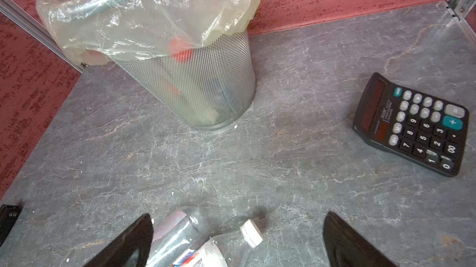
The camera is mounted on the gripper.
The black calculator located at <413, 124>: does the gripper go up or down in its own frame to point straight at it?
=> Down
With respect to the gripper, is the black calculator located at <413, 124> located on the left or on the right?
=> Right
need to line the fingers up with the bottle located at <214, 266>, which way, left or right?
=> Left
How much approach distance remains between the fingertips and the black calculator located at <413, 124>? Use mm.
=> 181 millimetres
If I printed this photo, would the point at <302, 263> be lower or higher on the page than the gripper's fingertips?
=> Lower
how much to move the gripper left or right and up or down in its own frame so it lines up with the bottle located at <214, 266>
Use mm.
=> Left: 25 millimetres; down: 177 millimetres
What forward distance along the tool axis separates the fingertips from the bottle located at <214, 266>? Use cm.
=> 6.8 centimetres
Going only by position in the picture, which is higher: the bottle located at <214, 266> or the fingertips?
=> The fingertips
